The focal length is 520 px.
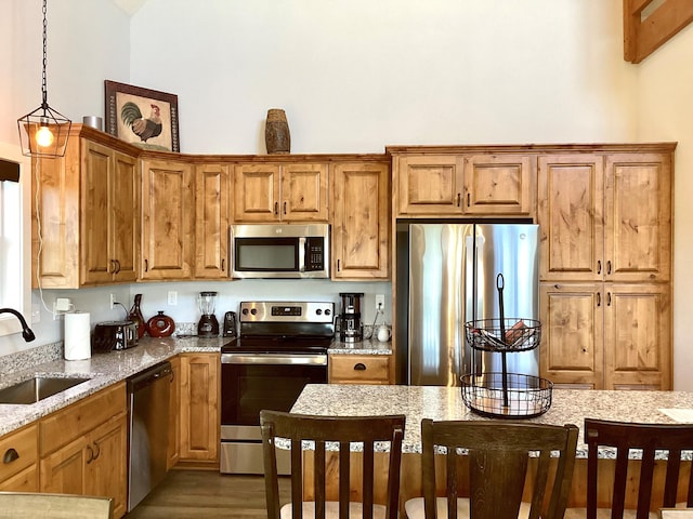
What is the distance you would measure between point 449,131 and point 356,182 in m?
0.92

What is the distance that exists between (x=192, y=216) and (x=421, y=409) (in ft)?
8.23

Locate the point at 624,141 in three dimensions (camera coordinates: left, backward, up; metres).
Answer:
(-2.12, -3.98, 0.91)

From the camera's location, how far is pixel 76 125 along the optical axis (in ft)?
9.43

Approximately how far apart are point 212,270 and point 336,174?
1162mm

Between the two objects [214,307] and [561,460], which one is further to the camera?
[214,307]

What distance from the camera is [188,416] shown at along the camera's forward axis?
11.8ft

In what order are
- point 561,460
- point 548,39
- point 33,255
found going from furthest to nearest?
point 548,39, point 33,255, point 561,460

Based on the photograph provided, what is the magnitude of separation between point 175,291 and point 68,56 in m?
1.84

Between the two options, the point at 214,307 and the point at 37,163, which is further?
the point at 214,307

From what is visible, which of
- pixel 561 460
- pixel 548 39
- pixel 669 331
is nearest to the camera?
pixel 561 460

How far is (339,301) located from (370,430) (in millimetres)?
2739

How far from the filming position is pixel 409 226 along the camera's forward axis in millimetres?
3303

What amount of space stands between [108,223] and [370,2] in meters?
2.65

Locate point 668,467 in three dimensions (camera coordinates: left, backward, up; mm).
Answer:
(-889, -1438, -575)

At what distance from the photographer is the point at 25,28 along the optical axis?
2.93 m

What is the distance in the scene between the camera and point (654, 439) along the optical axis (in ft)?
4.54

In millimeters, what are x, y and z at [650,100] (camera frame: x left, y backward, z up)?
(-2190, -3758, 1152)

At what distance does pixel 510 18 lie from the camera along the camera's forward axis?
4.08m

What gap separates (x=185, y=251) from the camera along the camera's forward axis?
3857mm

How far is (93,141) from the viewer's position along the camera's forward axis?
304cm

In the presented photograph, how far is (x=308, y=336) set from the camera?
4.09m

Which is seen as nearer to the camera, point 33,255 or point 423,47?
point 33,255
